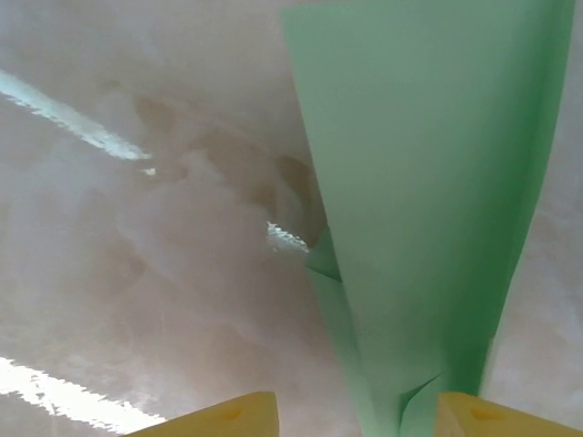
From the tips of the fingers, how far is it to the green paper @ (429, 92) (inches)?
3.3

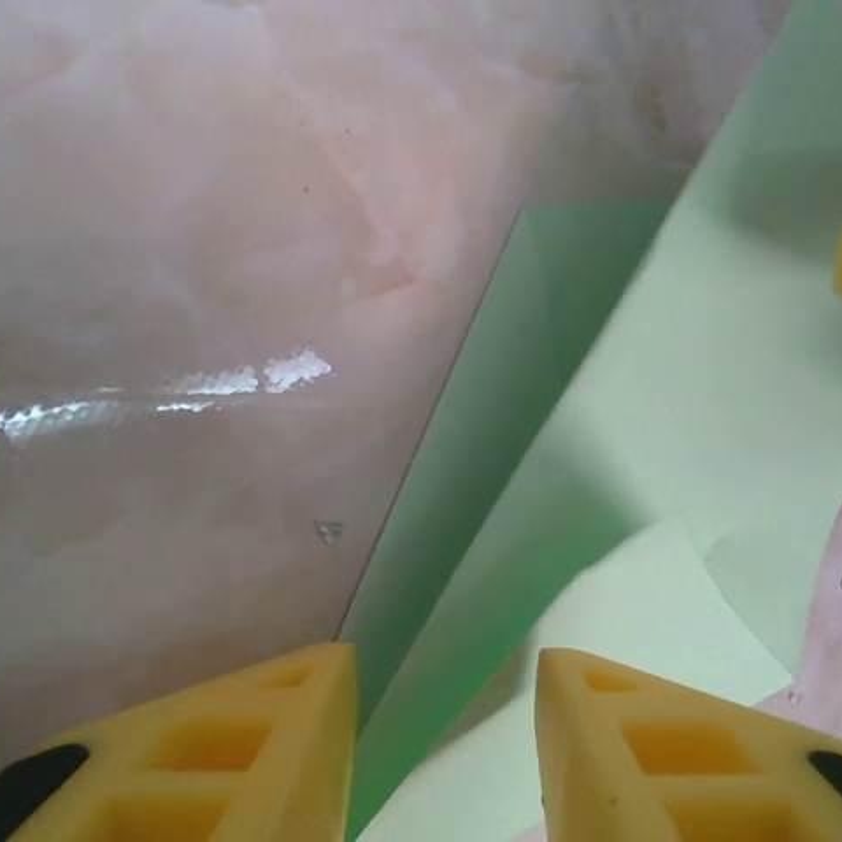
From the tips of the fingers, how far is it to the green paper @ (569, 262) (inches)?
3.2

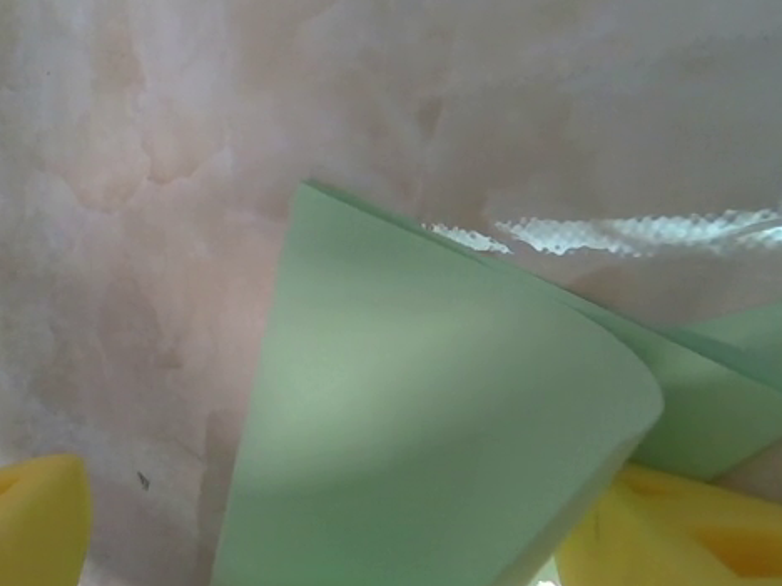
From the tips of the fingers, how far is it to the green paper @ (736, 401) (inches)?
2.1

